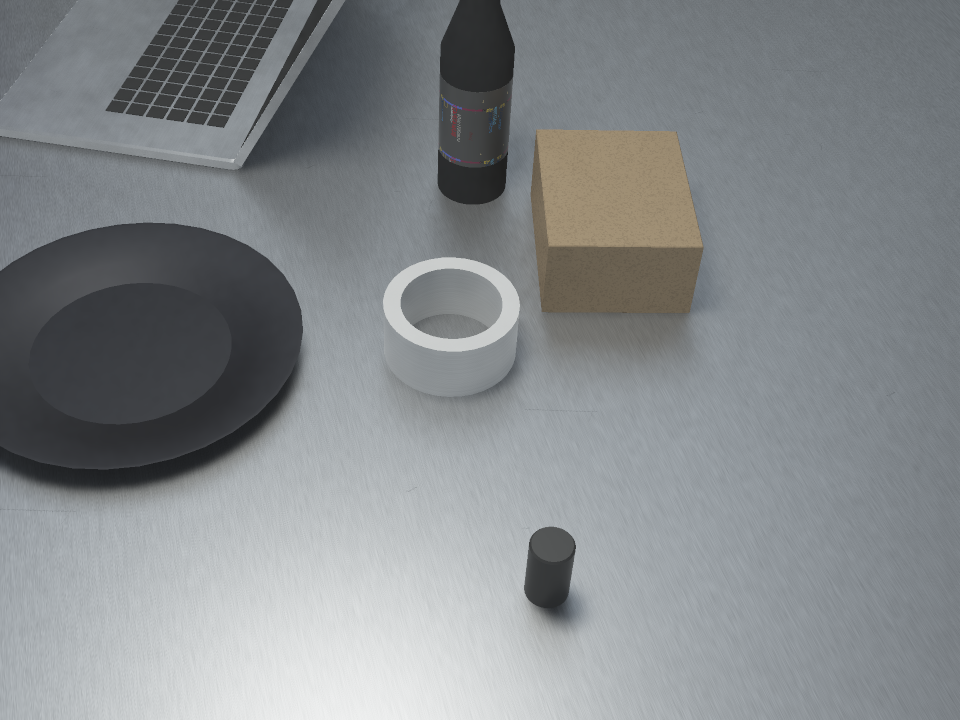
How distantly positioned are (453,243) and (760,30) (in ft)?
1.539

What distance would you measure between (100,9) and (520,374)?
627mm

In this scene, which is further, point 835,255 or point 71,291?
point 835,255

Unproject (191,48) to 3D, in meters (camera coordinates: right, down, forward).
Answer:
(-0.278, -0.300, 1.239)

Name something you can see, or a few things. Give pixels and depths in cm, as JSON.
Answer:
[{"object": "cylinder", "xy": [549, 567], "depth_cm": 79.6}]

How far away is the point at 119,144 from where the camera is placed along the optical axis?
1.133 meters

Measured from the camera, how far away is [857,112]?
1232 mm

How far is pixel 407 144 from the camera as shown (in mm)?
1168

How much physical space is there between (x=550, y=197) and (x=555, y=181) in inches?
0.83

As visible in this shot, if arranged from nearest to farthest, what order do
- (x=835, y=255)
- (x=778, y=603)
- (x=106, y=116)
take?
(x=778, y=603) → (x=835, y=255) → (x=106, y=116)

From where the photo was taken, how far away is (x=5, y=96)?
1174 mm

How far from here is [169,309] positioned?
1001 millimetres

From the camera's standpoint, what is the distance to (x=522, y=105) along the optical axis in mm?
1218

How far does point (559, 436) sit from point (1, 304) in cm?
43.7

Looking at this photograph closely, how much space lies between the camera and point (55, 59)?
1.219 metres

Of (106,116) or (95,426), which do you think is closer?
(95,426)

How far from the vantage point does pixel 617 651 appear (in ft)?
2.655

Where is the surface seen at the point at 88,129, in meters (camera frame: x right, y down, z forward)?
(-0.348, -0.205, 1.144)
